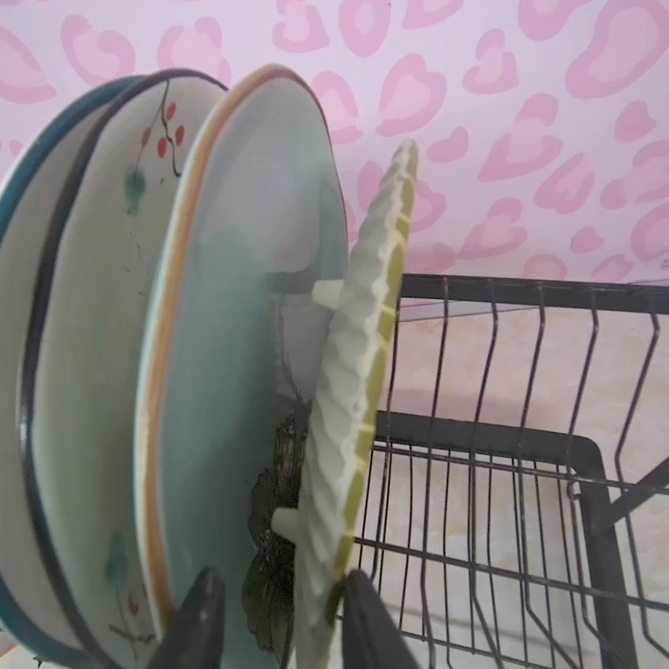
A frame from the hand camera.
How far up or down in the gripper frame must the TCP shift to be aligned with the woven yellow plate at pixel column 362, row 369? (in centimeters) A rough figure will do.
4 centimeters up
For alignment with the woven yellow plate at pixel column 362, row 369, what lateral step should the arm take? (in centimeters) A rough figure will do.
2 centimeters right
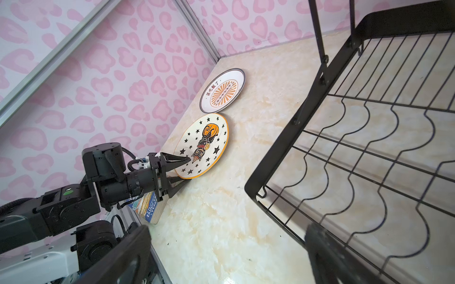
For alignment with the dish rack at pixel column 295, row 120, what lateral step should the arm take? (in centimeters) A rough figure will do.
13 centimeters right
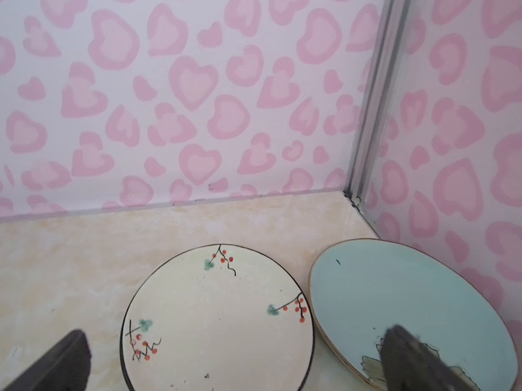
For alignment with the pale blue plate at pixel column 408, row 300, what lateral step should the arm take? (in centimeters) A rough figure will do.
21 centimeters right
